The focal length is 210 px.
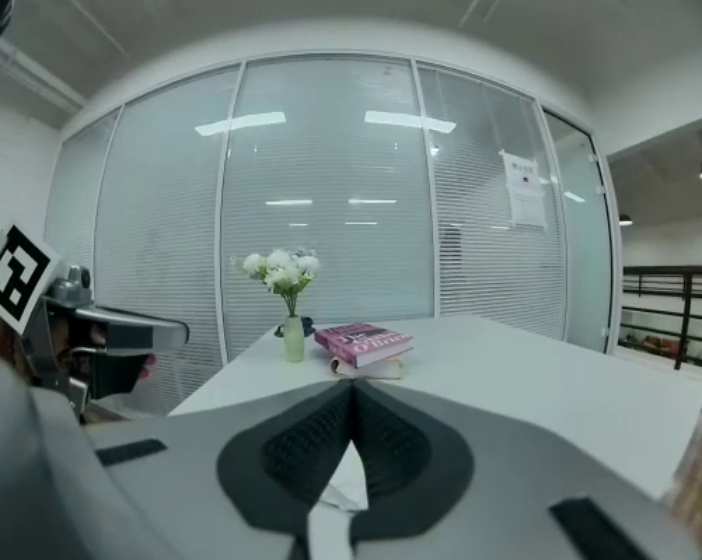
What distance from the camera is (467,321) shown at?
0.877 meters

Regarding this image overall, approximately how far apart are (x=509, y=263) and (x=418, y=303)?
0.627 meters

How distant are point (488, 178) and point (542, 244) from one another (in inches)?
22.83

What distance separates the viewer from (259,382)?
431mm

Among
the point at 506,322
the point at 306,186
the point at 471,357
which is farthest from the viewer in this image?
the point at 506,322

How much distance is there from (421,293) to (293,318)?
0.699 meters

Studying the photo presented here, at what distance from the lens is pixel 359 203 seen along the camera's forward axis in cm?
99.8

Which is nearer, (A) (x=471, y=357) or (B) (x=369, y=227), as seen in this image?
(A) (x=471, y=357)

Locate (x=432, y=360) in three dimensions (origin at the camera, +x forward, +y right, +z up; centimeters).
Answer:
(52.0, 21.5, -21.4)

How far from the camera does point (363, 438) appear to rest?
0.299ft

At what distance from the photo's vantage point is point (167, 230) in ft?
3.103

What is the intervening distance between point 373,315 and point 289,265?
638mm

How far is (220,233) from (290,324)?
2.437ft

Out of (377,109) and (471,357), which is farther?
(377,109)

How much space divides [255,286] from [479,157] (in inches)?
57.10

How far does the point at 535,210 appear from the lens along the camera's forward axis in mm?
1065

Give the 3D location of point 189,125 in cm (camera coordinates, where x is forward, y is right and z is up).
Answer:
(92.4, -98.3, 93.9)

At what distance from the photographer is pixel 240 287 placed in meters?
0.979

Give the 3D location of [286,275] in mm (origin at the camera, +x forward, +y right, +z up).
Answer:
(459, -144, 11)

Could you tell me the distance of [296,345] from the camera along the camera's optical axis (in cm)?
54.1

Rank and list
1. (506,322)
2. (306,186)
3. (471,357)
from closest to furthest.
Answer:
(471,357) < (306,186) < (506,322)

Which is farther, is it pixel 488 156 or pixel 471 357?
pixel 488 156

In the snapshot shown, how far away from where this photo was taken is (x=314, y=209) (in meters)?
0.986
